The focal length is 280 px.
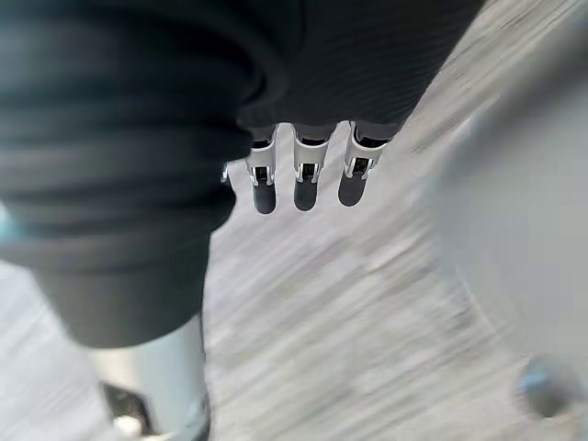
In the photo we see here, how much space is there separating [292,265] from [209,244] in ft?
1.977

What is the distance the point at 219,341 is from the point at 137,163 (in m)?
0.777

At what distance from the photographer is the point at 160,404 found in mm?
77

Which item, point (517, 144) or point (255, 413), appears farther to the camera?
point (255, 413)

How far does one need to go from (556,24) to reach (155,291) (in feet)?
2.463

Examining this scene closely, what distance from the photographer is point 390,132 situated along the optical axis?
4.95 inches

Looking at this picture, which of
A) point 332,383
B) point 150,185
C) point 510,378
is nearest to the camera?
point 150,185

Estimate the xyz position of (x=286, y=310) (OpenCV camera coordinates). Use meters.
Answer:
(-0.003, 0.188, 0.666)

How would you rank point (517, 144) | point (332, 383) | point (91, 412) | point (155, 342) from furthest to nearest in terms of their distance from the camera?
point (91, 412) > point (332, 383) > point (517, 144) > point (155, 342)

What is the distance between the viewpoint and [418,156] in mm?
558

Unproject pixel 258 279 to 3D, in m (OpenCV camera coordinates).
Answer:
(-0.072, 0.119, 0.699)

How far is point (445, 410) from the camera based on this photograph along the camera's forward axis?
20.69 inches

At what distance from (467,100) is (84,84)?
0.651 m

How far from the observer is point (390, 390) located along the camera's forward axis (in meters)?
0.567

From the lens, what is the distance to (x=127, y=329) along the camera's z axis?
63mm

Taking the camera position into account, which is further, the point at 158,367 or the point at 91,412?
the point at 91,412

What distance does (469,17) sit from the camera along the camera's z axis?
6.0cm

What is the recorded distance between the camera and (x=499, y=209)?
22.9 cm

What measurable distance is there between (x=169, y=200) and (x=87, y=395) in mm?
1282

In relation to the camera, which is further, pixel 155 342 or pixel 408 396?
pixel 408 396

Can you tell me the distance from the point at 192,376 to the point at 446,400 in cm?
61.6

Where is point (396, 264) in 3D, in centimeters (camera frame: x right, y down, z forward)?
(22.3, 6.5, 57.1)

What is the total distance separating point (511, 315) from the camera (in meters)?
0.255
